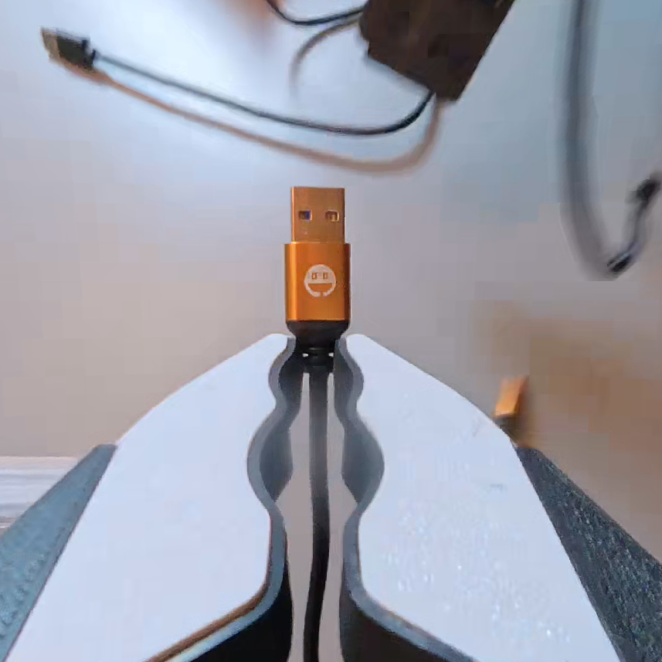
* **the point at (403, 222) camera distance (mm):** 307
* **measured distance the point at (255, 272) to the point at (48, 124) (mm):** 146
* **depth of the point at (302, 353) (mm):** 144
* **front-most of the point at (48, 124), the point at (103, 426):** point at (103, 426)
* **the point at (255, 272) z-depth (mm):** 307
